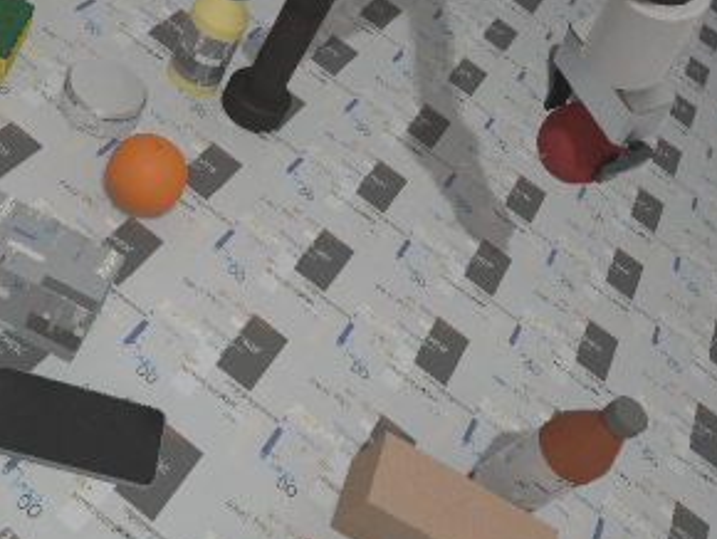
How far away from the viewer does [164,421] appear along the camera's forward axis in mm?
683

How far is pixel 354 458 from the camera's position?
754 millimetres

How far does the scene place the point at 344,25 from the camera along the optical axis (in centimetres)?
114.2

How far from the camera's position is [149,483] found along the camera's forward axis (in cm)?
64.8

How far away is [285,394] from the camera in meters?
0.766

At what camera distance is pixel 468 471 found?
0.818m

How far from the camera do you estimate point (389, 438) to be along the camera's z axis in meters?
0.711

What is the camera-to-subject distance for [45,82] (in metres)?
0.836
